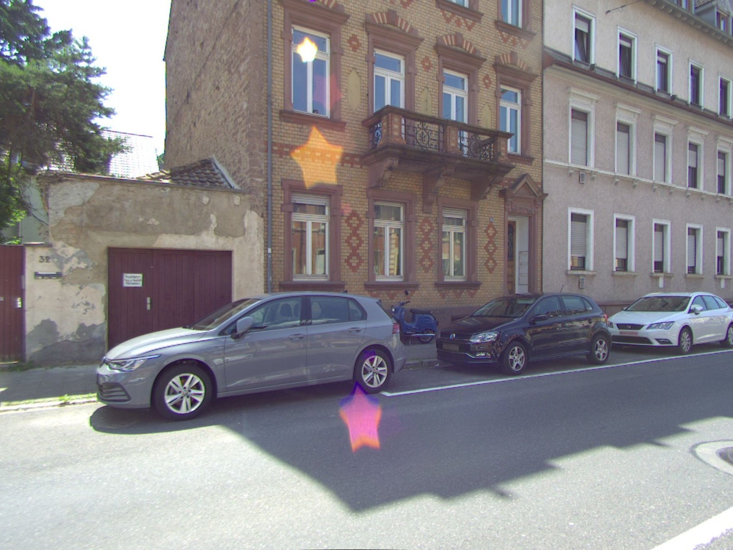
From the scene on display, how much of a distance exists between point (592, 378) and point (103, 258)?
8.95 meters

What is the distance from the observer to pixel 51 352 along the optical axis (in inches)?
309

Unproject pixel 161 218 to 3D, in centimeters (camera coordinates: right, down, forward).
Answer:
(-401, -107, 875)

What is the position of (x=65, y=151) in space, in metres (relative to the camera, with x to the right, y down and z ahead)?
(-12.10, -4.75, 17.88)

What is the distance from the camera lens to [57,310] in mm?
7870

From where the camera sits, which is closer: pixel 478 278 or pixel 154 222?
pixel 154 222

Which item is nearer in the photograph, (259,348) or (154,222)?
(259,348)

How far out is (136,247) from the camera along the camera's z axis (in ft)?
28.4

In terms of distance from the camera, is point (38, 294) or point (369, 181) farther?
point (369, 181)

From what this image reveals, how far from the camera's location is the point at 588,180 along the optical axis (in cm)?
1549

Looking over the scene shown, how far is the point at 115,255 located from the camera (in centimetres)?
852

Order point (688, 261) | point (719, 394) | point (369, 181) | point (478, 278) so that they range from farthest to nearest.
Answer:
1. point (688, 261)
2. point (478, 278)
3. point (369, 181)
4. point (719, 394)

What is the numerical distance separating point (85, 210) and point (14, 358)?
9.09 ft

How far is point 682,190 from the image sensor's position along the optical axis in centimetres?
1851

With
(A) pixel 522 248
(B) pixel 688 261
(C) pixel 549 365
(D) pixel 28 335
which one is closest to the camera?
(D) pixel 28 335

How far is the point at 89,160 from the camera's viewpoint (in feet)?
60.7

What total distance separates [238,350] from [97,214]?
4.71 metres

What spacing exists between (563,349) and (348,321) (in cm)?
480

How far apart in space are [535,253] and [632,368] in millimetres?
6075

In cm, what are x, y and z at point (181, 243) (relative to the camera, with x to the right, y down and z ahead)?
(-370, -61, 892)

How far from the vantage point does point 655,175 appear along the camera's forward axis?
1783cm

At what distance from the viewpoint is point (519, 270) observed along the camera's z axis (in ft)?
47.5

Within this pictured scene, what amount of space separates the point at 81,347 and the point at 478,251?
9.91m
